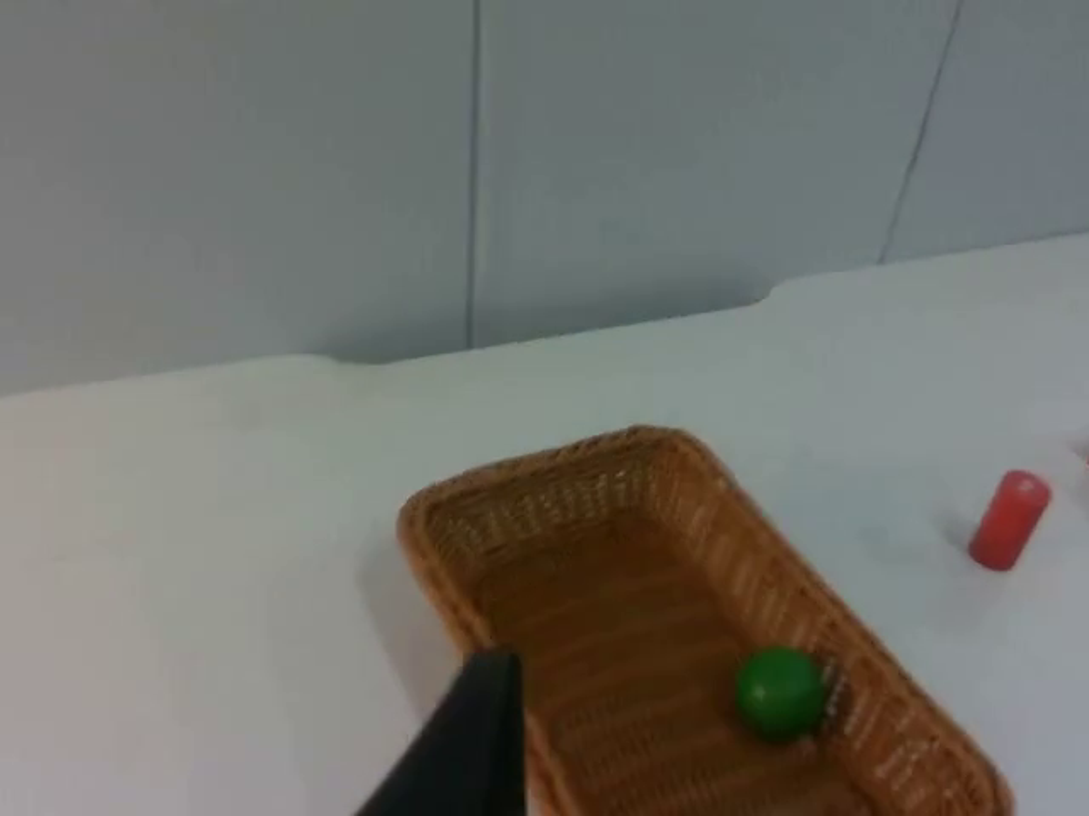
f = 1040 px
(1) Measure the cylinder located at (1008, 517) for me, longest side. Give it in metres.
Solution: 0.068 m
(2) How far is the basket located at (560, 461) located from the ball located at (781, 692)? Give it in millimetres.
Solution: 187 mm
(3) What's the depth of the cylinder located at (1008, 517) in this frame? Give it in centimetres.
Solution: 64.0 cm
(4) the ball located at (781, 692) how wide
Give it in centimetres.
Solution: 4.5 cm
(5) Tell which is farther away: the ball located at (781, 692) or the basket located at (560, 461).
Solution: the basket
